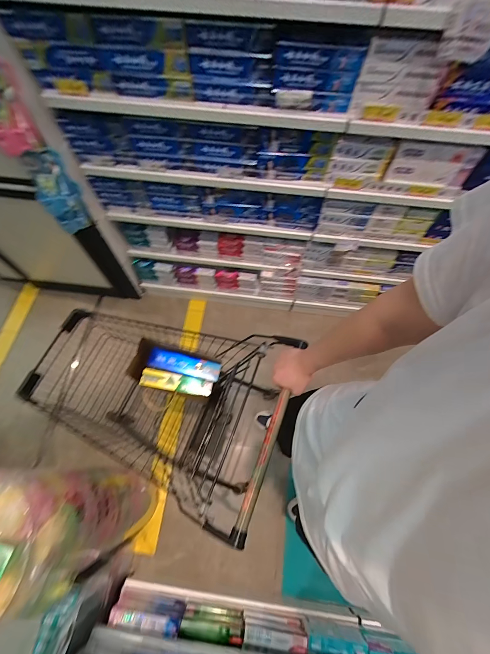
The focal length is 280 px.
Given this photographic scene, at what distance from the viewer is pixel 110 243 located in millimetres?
1384

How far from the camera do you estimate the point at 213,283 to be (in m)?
1.572

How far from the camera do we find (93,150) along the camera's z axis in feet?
3.380

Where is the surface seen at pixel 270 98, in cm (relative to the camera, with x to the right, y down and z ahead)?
(7.4, -66.6, 82.9)

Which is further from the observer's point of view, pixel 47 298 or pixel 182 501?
pixel 47 298

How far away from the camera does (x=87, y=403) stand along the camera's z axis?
110.3cm

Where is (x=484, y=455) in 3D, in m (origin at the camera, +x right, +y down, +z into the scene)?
(0.173, 0.093, 0.205)

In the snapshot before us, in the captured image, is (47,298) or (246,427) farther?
(47,298)

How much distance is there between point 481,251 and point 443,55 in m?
0.828

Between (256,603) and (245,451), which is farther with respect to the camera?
(245,451)

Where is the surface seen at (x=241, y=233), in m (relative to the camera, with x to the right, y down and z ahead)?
(-0.017, -0.414, 1.261)

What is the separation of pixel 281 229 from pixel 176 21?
690 millimetres

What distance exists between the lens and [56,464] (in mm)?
1369

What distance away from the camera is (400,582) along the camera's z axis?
0.266m

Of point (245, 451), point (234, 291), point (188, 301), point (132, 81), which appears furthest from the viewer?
point (188, 301)

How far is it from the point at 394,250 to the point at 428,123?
521mm

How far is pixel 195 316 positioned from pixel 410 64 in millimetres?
1438

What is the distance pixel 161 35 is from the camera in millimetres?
803

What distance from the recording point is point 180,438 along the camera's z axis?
1134mm

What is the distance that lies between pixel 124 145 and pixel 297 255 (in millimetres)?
824

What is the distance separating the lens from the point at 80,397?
3.538 feet

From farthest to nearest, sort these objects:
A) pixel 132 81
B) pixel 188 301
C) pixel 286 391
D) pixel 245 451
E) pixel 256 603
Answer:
pixel 188 301 > pixel 245 451 > pixel 256 603 > pixel 132 81 > pixel 286 391

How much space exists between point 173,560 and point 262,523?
0.397 m
